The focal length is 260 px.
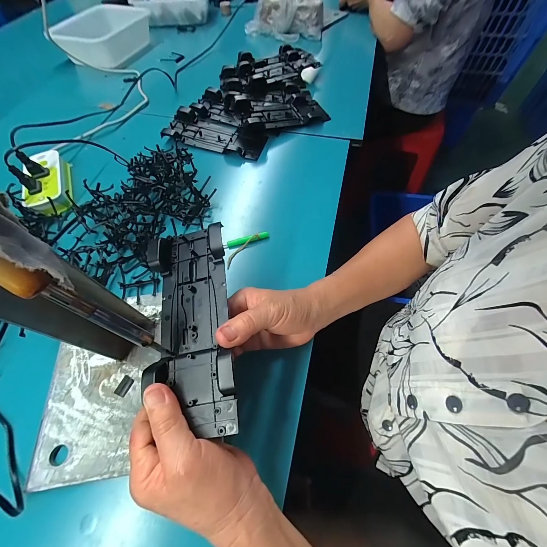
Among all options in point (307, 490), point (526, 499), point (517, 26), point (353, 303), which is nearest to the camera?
point (526, 499)

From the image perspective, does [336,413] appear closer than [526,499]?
No

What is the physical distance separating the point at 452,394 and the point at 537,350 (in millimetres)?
69

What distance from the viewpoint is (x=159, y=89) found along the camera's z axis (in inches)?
22.54

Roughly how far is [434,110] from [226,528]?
3.979 feet

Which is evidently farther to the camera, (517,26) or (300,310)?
(517,26)

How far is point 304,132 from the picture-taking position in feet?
1.653

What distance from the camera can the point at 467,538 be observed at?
0.178 meters

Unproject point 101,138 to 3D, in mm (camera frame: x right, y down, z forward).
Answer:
(-344, -269, 509)

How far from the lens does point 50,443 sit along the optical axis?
269 mm

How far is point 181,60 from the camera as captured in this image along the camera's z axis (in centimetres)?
67.6

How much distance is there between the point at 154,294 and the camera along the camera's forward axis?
0.342 meters

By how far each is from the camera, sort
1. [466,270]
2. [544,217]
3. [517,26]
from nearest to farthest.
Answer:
[544,217]
[466,270]
[517,26]

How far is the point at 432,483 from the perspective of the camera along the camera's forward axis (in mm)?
211

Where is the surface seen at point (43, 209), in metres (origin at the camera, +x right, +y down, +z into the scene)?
(-0.370, -0.104, 0.410)

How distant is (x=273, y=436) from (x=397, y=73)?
3.565 feet

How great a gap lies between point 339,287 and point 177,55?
0.792 meters

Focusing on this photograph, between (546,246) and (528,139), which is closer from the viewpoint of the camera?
(546,246)

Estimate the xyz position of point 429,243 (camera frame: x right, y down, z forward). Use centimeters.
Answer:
(18.9, -3.7, 30.9)

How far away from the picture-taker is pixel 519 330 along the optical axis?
18.4 centimetres

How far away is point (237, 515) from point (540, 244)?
291 millimetres

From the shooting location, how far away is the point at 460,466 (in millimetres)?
193

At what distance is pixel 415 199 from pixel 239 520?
1.114 metres
